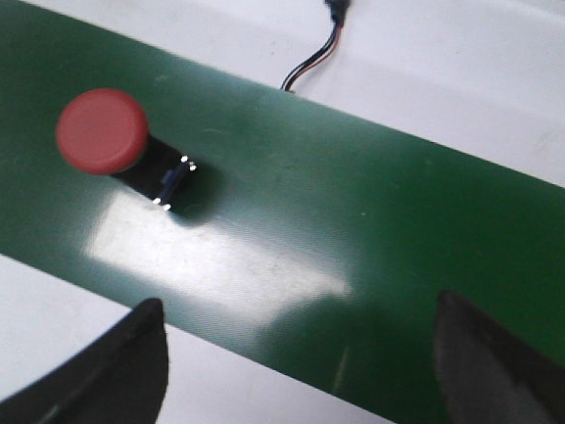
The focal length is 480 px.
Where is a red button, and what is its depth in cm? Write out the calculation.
Position in the image: (102, 131)
Edge pixels: (56, 131), (148, 131)
Size in pixels = 148 - 56 = 92 px
Physical size ~ 3.4 cm
Distance = focal length * physical size / size in pixels = 480 * 3.4 / 92 = 17.7 cm
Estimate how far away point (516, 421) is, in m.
0.079
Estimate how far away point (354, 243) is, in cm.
26.0
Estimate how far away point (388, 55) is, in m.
0.357
